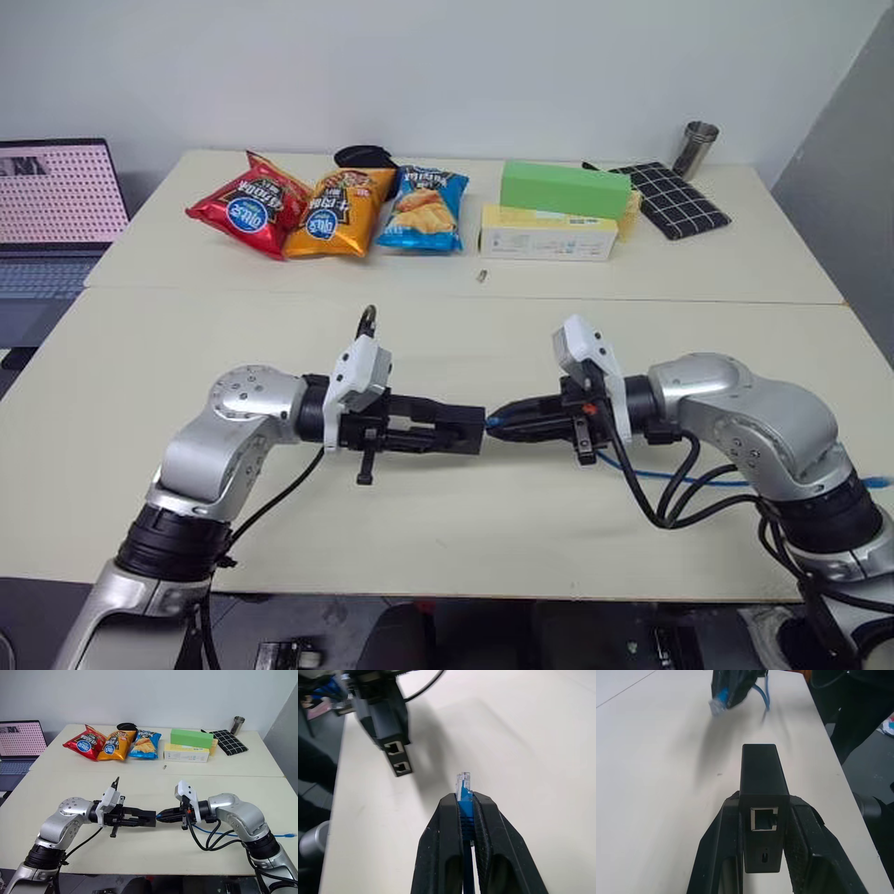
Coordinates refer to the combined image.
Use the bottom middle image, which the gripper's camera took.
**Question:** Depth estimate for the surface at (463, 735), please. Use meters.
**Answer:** It's roughly 0.261 m from the lens.

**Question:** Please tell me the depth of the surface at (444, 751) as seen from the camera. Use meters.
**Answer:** The camera is 0.251 m from the surface at (444, 751).

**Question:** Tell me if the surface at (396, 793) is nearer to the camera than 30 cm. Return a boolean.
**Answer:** True

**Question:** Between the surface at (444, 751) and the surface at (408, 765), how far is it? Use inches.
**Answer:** ~3.7 in

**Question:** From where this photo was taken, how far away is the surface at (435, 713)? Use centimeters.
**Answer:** Looks like 30.2 cm.

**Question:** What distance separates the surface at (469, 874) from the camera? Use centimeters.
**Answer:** Approximately 7.4 cm.

